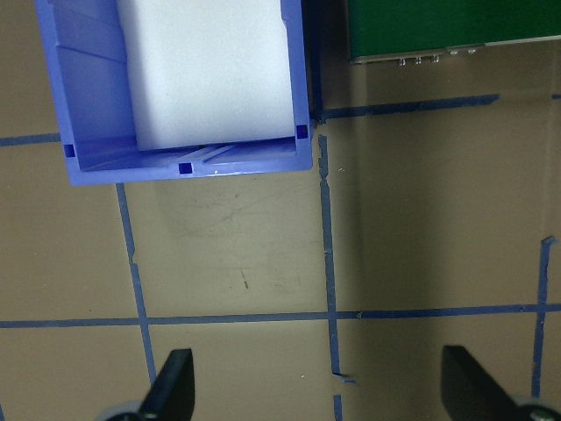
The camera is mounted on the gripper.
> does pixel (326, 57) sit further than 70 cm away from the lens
Nope.
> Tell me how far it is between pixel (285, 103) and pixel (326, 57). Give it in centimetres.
Roughly 5.9 cm.
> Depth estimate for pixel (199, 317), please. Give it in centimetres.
Roughly 47.3 cm.
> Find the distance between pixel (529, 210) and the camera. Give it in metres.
Roughly 0.403 m.
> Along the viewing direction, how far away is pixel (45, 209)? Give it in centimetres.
Roughly 46.1 cm.
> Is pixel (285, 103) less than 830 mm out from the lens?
Yep.
